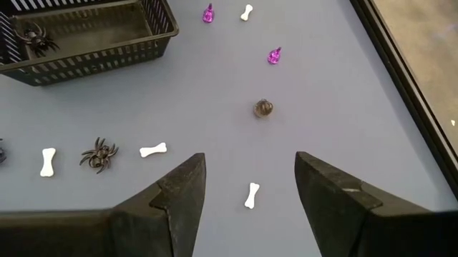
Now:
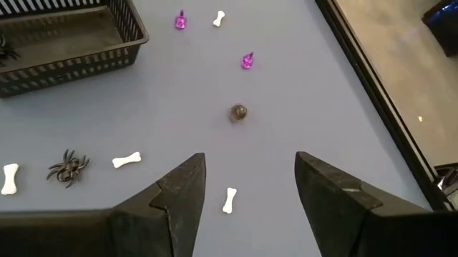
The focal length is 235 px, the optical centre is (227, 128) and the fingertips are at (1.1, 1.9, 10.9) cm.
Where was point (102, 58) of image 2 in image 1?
[133, 49]
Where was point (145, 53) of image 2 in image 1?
[174, 45]
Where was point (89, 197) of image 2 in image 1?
[117, 184]
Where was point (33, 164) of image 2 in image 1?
[67, 150]
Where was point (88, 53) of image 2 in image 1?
[119, 44]
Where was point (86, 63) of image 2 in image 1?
[118, 55]
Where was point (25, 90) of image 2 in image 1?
[62, 79]
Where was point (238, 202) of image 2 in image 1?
[261, 197]
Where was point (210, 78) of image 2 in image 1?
[236, 73]
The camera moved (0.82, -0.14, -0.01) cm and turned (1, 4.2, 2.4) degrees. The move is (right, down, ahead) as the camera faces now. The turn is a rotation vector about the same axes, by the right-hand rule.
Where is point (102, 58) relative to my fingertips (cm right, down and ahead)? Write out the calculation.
In image 1: (133, 49)
Lens distortion: small
Without the rotation = (133, 49) rotated by (-1, -4.2, -2.4) degrees = (110, 55)
Shift in x = 110 − 102 = 8 px, too small to triangulate
Depth by eye ≈ 21.7 cm
Right of the camera = (x − centre x) × depth ÷ focal length = (102 − 227) × 21.7 ÷ 235 = -11.5 cm
Down from the camera = (y − centre y) × depth ÷ focal length = (58 − 128) × 21.7 ÷ 235 = -6.5 cm
Offset = (right, down, depth) − fingertips = (-11.5, -6.5, 21.7) − (1.1, 1.9, 10.9) = (-12.6, -8.4, 10.8) cm
Between the fingers? no
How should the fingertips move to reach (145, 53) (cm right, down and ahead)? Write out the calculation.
In image 1: (174, 45)
Lens distortion: small
Without the rotation = (174, 45) rotated by (-1, -4.2, -2.4) degrees = (153, 51)
Shift in x = 153 − 145 = 8 px, too small to triangulate
Depth by eye ≈ 27.1 cm
Right of the camera ≈ -9.5 cm
Down from the camera ≈ -8.8 cm
Offset = (right, down, depth) − fingertips = (-9.5, -8.8, 27.1) − (1.1, 1.9, 10.9) = (-10.6, -10.7, 16.2) cm
Between the fingers? no
